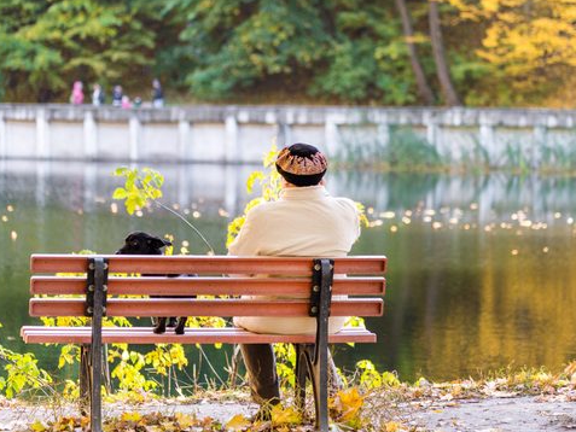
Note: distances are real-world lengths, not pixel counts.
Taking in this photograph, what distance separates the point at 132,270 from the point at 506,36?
57.7 metres

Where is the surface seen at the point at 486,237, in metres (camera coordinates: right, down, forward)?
(3.05, 0.33, 38.52)

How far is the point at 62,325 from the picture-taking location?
16867 millimetres

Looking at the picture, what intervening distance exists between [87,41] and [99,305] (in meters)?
64.6

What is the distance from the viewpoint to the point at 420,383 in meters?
16.3

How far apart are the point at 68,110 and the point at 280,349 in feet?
164

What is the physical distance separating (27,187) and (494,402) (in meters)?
37.5

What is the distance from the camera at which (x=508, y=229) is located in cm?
4029

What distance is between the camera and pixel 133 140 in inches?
2588

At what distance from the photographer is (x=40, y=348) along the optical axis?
22209 mm

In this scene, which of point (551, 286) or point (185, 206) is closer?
point (551, 286)

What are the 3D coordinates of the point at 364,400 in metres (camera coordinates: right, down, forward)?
(0.37, 0.90, 12.30)

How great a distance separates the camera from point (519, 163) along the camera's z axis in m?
61.1

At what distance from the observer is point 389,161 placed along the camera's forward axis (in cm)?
6237

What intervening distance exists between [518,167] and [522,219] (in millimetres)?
18424

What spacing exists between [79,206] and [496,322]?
62.9 ft

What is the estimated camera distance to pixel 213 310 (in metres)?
11.4

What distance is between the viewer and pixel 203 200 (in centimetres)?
4652

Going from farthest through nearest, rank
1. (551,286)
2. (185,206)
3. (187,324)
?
(185,206), (551,286), (187,324)

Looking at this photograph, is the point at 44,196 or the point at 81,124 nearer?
the point at 44,196

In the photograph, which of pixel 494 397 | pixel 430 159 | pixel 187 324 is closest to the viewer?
pixel 494 397

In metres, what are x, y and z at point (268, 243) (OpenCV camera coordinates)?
(-0.09, 0.13, 11.63)

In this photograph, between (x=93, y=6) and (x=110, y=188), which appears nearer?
(x=110, y=188)
